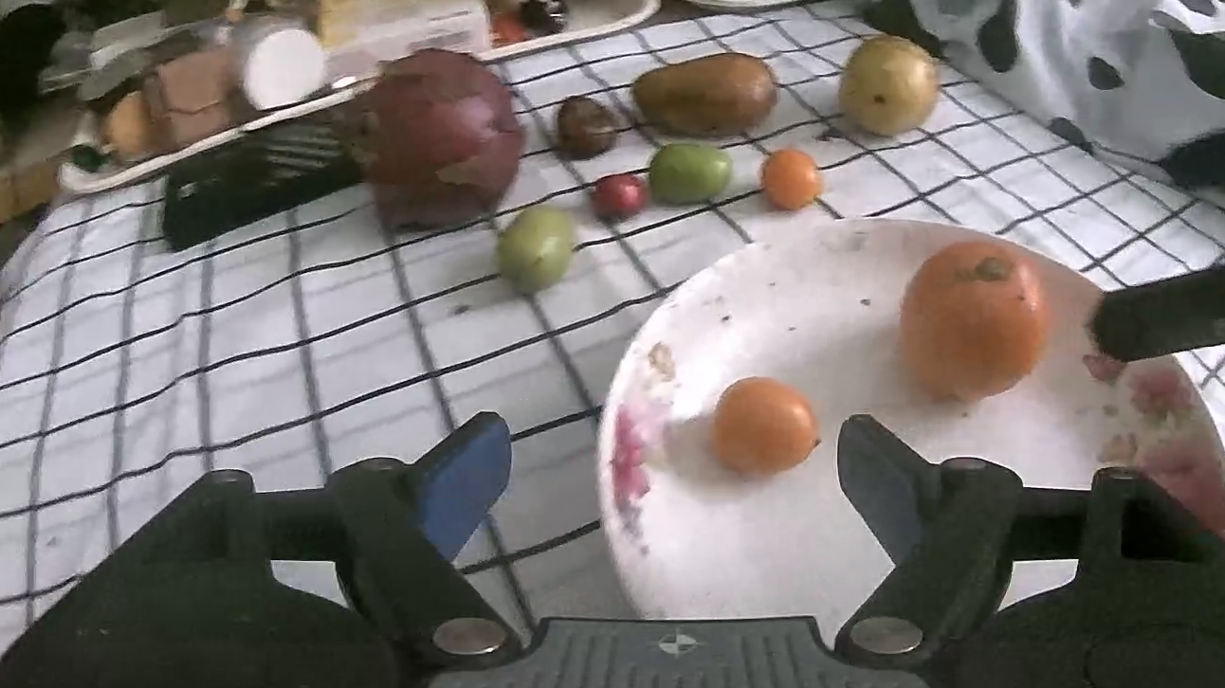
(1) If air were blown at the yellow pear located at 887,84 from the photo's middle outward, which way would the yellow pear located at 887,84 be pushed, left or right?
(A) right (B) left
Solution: A
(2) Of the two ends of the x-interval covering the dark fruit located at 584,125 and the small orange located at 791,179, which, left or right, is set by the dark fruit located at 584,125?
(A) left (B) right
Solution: A
